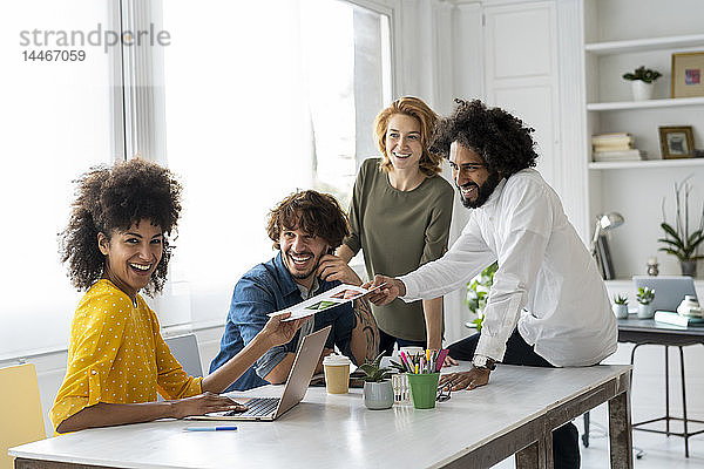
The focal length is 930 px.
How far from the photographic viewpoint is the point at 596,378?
262 cm

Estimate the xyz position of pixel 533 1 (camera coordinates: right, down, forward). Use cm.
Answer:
(111, -142, 571)

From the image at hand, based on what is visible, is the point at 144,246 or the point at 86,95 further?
the point at 86,95

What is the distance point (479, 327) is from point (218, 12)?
212 cm

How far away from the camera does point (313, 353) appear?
93.6 inches

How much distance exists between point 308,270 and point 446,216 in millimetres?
968

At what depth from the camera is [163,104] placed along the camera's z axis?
3.74 metres

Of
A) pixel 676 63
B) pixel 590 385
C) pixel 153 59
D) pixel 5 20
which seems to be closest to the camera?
pixel 590 385

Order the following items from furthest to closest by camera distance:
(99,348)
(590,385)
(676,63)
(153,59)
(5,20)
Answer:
(676,63) → (153,59) → (5,20) → (590,385) → (99,348)

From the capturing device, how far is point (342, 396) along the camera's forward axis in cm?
248

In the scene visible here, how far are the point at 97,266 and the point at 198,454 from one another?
2.30 feet

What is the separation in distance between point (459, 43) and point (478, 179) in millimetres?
3328

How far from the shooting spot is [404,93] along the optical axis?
18.7 feet

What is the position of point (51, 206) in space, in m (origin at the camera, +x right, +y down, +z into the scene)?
(-1.04, -0.10, 3.24)

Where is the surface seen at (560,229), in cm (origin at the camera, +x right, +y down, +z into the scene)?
(61, -2, 275)

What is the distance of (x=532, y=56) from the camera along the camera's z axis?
5734 mm

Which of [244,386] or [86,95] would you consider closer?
[244,386]

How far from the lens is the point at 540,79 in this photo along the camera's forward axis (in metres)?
5.72

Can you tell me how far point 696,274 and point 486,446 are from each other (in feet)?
12.6

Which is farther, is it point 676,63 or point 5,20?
point 676,63

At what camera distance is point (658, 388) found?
5277mm

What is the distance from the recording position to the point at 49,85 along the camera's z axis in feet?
10.6

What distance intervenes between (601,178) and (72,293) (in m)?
3.55
